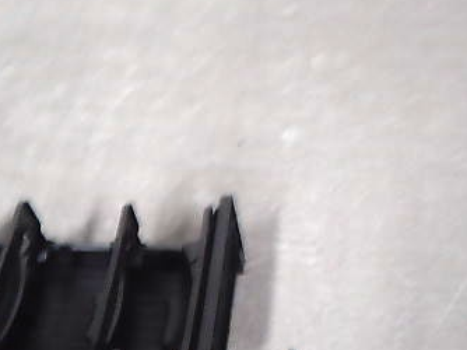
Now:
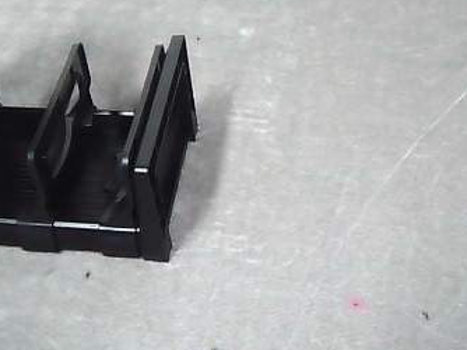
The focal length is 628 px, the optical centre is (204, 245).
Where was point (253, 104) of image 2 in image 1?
[299, 228]
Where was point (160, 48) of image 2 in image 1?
[209, 210]
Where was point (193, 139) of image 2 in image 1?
[241, 272]
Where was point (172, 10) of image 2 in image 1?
[211, 108]
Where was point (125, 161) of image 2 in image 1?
out of view
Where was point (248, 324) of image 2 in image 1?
out of view
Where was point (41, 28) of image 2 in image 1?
[80, 133]
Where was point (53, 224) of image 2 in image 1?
out of view
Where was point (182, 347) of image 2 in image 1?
out of view
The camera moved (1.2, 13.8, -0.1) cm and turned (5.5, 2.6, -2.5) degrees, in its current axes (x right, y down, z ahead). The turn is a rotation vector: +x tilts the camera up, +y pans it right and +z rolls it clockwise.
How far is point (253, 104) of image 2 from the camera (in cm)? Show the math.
In image 1: (299, 228)
Lens distortion: small
With the camera's turn undone = (299, 228) rotated by (-5.5, -2.6, 2.5) degrees = (270, 292)
Disparity in y = 292 − 104 = 188 px
Pixels from centre = 292 − 245 = 47 px
Depth = (focal length × move down − pixels from centre × move ahead) / disparity = (628 × 13.8 − 47 × (-0.1)) / 188 = (8666.4 − (-4.7)) / 188 = 8671.1 / 188 = 46.1 cm
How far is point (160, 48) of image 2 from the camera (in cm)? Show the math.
In image 1: (209, 210)
Lens distortion: small
With the camera's turn undone = (209, 210) rotated by (-5.5, -2.6, 2.5) degrees = (181, 270)
Disparity in y = 270 − 48 = 222 px
Pixels from centre = 270 − 245 = 25 px
Depth = (focal length × move down − pixels from centre × move ahead) / disparity = (628 × 13.8 − 25 × (-0.1)) / 222 = (8666.4 − (-2.5)) / 222 = 8668.9 / 222 = 39.0 cm
